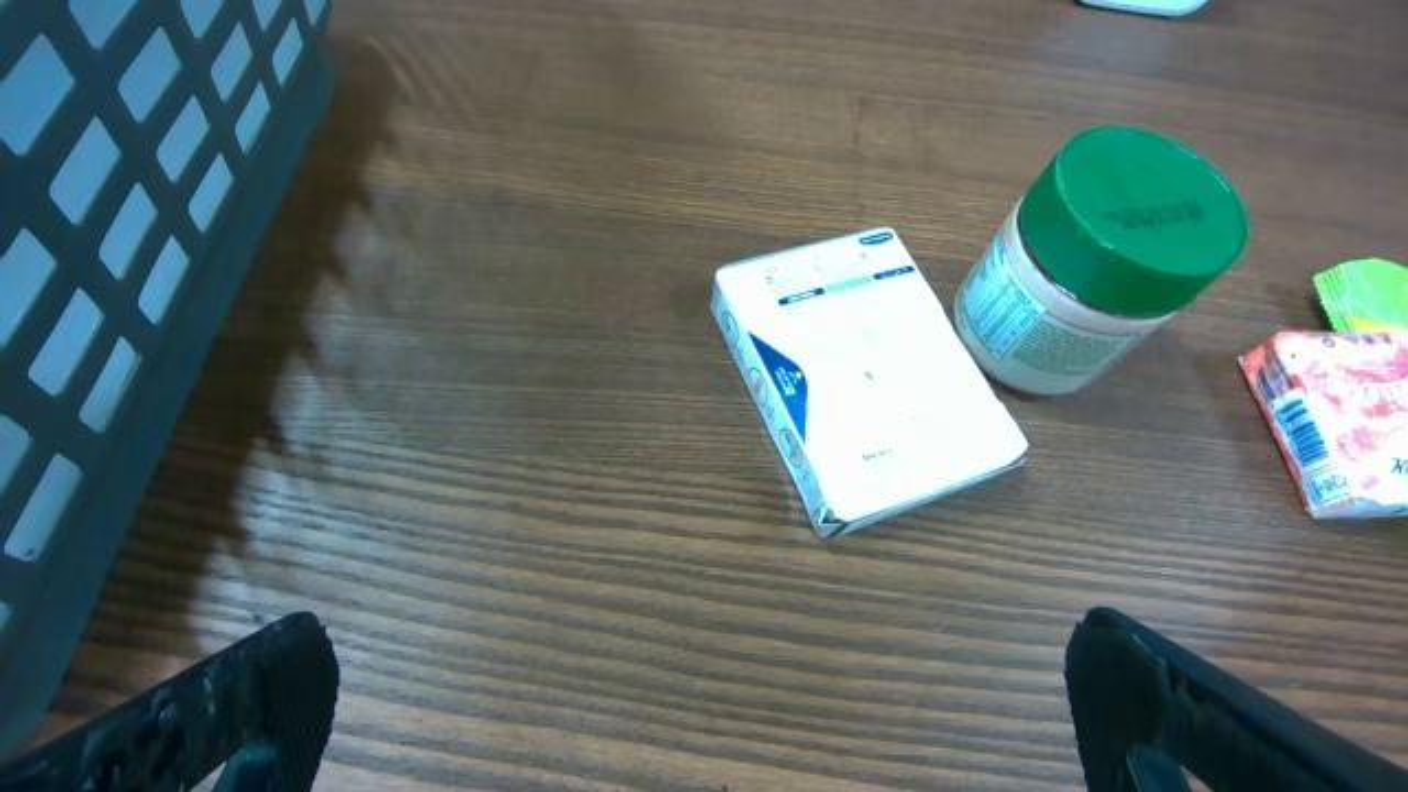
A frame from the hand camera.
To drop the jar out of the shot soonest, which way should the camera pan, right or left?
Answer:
left
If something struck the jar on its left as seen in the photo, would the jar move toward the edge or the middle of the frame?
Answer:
the edge
